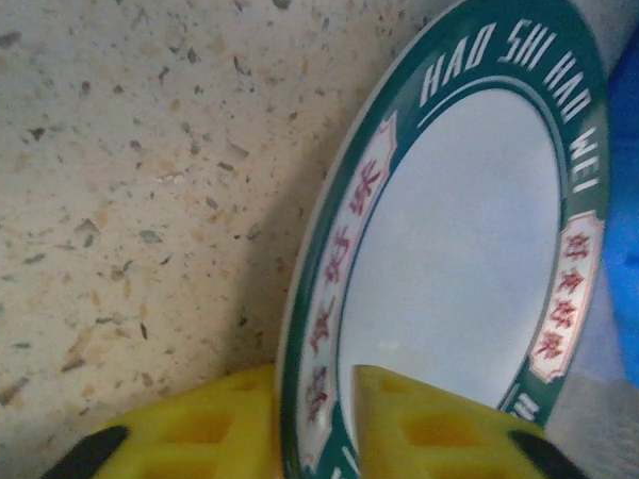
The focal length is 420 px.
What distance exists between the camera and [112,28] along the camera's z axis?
6.2 cm

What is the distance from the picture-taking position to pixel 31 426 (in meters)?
0.065

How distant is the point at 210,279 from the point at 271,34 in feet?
0.162

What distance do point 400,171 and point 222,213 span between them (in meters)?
0.047

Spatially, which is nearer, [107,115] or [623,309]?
[107,115]

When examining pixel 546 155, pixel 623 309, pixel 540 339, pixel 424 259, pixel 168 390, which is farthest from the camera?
pixel 623 309

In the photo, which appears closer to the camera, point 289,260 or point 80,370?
point 80,370

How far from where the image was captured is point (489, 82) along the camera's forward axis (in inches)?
4.58

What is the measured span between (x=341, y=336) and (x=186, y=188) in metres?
0.050

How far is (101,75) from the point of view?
62mm

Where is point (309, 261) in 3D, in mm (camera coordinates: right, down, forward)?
(-2, 4, 77)

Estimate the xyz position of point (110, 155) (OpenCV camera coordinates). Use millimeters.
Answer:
(-33, -13, 65)

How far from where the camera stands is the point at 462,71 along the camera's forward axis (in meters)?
0.102

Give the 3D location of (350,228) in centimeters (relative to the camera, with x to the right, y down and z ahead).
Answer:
(0.6, -0.2, 8.6)

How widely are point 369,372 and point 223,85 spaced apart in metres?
0.063

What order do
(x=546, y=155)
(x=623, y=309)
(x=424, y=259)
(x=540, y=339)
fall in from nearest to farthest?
1. (x=424, y=259)
2. (x=546, y=155)
3. (x=540, y=339)
4. (x=623, y=309)

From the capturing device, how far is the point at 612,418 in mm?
393

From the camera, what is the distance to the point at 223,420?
0.070 meters

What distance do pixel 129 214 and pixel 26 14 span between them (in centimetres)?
3.1

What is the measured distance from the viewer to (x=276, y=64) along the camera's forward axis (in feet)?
0.267

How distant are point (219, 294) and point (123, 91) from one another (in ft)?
0.135

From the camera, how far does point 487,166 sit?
13.3 centimetres

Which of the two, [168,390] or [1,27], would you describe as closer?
[1,27]
